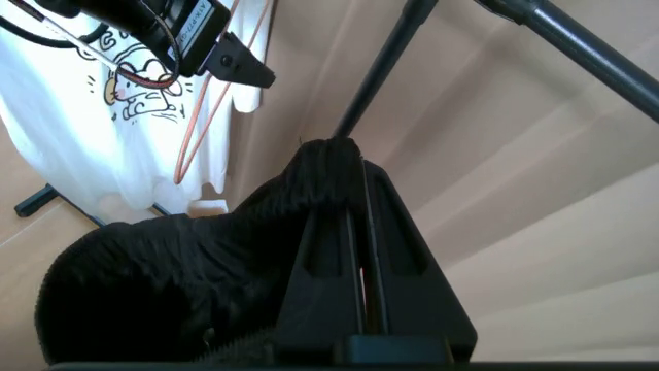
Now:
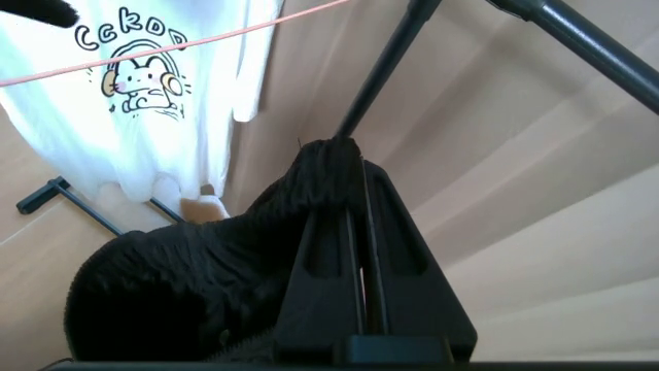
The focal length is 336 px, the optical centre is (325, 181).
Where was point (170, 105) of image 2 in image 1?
[168, 107]
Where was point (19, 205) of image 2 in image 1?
[17, 208]
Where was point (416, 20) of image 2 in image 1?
[411, 23]
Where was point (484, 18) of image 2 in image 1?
[480, 20]
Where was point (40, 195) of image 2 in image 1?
[38, 198]
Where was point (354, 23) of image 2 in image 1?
[351, 25]
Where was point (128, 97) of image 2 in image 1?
[127, 103]
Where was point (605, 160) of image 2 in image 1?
[602, 161]
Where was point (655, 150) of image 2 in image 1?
[650, 151]
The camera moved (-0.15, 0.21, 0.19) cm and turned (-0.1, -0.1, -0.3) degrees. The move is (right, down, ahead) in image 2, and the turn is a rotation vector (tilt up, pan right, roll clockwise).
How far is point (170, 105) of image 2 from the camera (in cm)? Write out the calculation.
Same point in image 1: (168, 107)
Lens distortion: small
Without the rotation = (168, 107) rotated by (0.1, 0.1, 0.3) degrees = (169, 106)
Parallax in x = 169 - 170 = -1 px, too small to triangulate
Depth by eye ~ 69.5 cm
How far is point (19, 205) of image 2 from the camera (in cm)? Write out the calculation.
Same point in image 1: (17, 208)
Lens distortion: small
Without the rotation = (17, 208) rotated by (0.1, 0.1, 0.3) degrees = (18, 206)
Parallax in x = 18 - 19 = -1 px, too small to triangulate
Depth by eye ~ 107.4 cm
